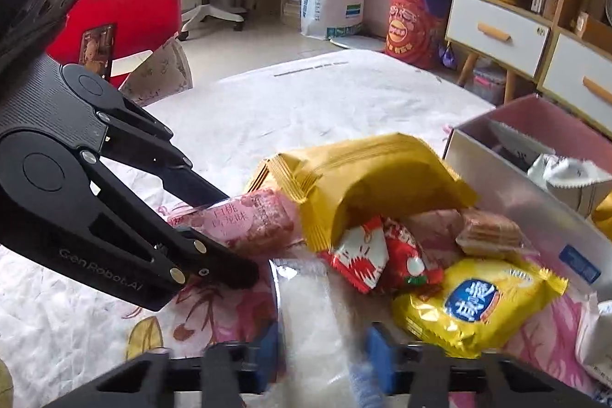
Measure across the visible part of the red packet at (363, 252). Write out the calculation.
Actual size ≈ 2.9 cm
Edges: (345, 231), (382, 273)
Apparent size = sqrt((382 - 345)^2 + (273 - 231)^2) = 56 px
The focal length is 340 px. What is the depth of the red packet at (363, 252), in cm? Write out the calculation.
Depth = focal length * actual size / apparent size = 340 * 2.9 / 56 = 17.6 cm
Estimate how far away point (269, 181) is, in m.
0.23
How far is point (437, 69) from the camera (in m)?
1.28
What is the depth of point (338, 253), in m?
0.17
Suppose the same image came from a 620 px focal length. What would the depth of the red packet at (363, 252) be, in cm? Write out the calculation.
Depth = focal length * actual size / apparent size = 620 * 2.9 / 56 = 32.1 cm
